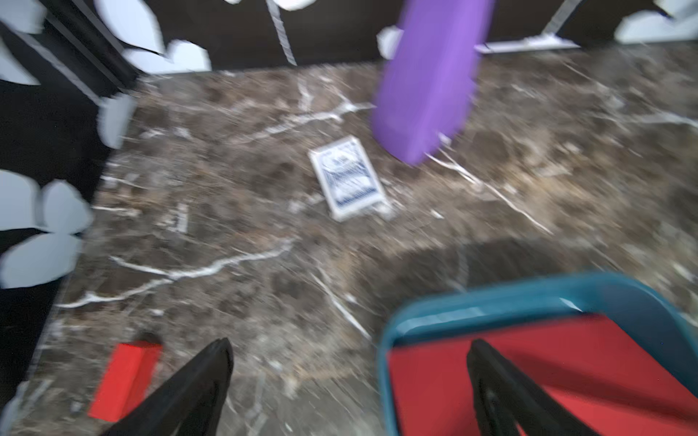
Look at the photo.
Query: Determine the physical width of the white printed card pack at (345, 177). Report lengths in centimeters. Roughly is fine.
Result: 7
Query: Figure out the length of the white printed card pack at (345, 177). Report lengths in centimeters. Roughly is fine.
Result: 10
